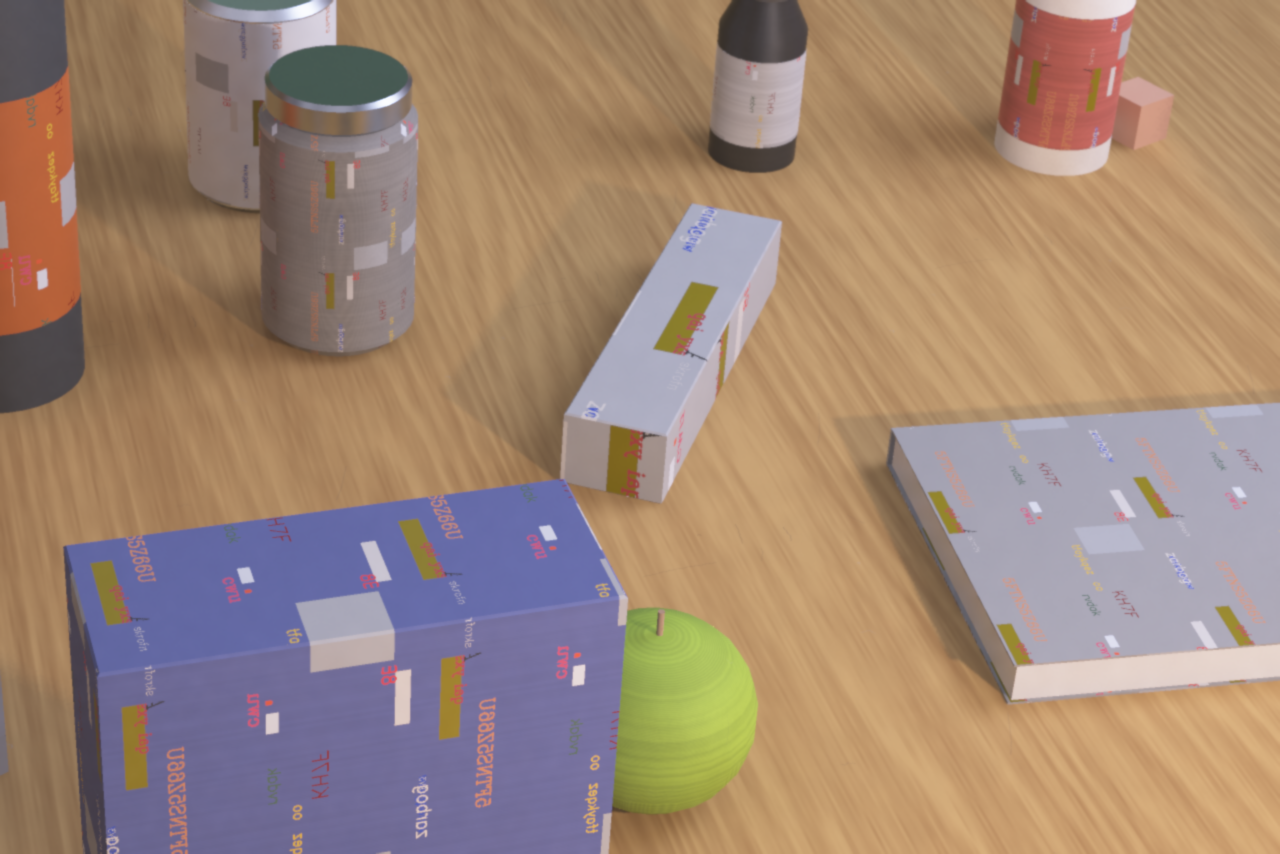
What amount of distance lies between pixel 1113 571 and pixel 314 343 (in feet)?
1.24

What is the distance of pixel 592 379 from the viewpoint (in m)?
1.17

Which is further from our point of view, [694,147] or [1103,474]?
[694,147]

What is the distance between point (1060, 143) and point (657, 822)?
57.1cm

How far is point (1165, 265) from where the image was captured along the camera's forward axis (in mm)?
1364

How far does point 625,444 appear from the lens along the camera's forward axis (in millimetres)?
1147

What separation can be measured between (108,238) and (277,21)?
0.447 feet

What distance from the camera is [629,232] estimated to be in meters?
1.36

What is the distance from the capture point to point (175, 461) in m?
1.16

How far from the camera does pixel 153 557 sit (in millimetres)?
769

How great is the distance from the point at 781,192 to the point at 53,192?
1.354ft

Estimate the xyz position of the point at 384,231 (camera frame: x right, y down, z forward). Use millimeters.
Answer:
(-114, -87, 1208)

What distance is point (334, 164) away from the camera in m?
1.18

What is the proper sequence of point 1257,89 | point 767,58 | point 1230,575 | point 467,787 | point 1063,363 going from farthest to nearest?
point 1257,89, point 767,58, point 1063,363, point 1230,575, point 467,787

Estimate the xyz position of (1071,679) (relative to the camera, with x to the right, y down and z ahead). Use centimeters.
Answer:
(16.9, 9.9, 106.1)

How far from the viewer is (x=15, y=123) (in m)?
1.11

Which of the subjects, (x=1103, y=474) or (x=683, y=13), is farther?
(x=683, y=13)

